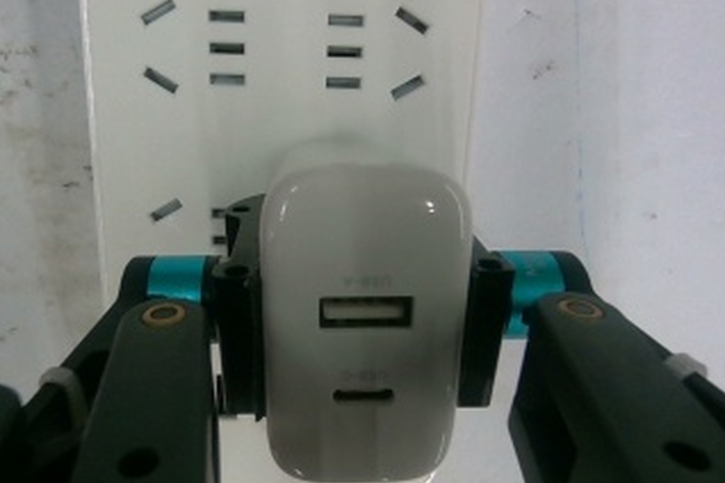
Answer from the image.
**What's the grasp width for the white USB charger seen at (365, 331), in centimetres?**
approx. 3.3 centimetres

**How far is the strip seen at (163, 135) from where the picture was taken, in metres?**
approx. 0.106 metres

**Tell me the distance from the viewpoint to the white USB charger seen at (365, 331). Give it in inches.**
approx. 3.2 inches

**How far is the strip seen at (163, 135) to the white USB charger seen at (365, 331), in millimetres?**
approx. 60 millimetres

